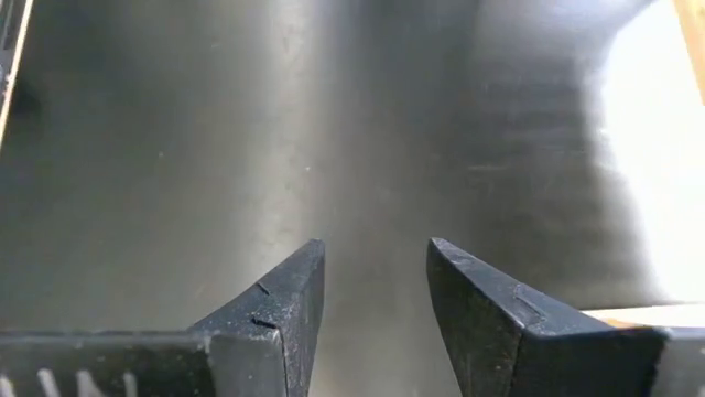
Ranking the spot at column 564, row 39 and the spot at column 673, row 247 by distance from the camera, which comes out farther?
The spot at column 564, row 39.

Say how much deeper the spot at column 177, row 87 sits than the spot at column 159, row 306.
About 4.6 cm further away.

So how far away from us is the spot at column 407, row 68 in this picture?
Roughly 34.8 cm.

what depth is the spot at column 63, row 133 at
That's 31.0 cm.

